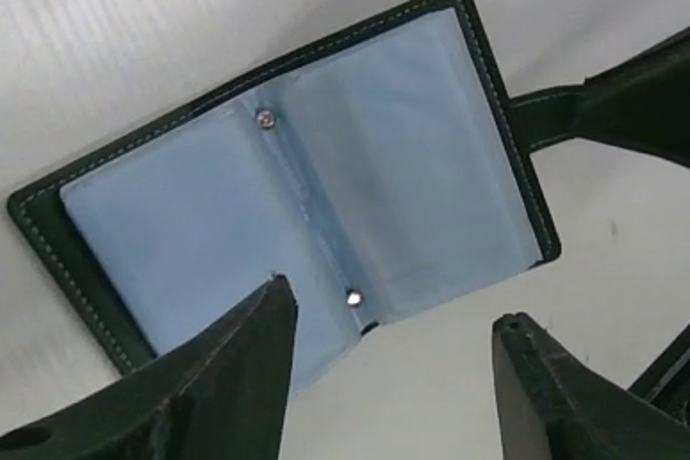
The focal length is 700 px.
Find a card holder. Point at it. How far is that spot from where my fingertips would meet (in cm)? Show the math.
Where the fingertips would meet: at (393, 328), depth ~ 14.9 cm
Card holder: at (361, 170), depth ~ 23.4 cm
Forward = object depth - fingertip depth = 23.4 - 14.9 = 8.5 cm
Right of the fingertips ~ -1.5 cm
Down from the fingertips ~ -4.2 cm
Straight-line distance = sqrt(forward**2 + right**2 + down**2) = sqrt(8.5**2 + (-1.5)**2 + (-4.2)**2) = 9.6 cm
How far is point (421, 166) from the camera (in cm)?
23.2
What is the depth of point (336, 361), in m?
0.253
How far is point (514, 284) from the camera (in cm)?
31.4
